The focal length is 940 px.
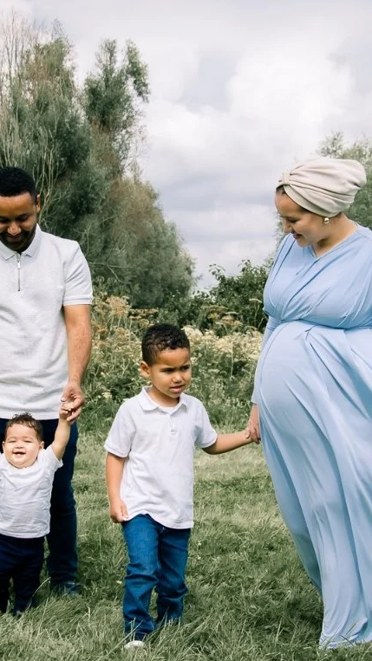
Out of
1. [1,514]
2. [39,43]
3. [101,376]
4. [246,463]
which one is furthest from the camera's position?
[39,43]

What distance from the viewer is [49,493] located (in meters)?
4.71

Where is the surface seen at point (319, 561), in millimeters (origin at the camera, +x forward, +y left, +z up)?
(4342, -613, -1064)

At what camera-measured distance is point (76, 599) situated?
15.8ft

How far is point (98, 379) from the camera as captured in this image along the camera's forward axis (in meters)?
11.3

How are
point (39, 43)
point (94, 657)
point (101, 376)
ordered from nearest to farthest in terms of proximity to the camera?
point (94, 657)
point (101, 376)
point (39, 43)

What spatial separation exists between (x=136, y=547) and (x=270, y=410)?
0.87m

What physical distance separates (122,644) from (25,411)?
131 centimetres

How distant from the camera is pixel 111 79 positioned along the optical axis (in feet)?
121

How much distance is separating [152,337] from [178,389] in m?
0.26

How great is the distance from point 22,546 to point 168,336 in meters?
1.32

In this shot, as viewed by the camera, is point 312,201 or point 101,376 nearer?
point 312,201

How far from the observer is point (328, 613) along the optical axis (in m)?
4.26

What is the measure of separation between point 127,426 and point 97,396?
6629 millimetres

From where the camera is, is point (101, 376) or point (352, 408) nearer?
point (352, 408)

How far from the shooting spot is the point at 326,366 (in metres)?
4.24

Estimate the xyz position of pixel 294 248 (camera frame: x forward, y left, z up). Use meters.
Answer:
(4.52, -0.52, 0.39)

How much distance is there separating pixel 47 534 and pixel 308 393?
1.64 m

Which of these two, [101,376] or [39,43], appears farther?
[39,43]

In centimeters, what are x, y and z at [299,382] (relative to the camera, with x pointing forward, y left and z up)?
(425, -51, -23)

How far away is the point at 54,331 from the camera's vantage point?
4.82 metres

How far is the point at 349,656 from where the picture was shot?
12.9 feet

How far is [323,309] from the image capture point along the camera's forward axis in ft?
13.9
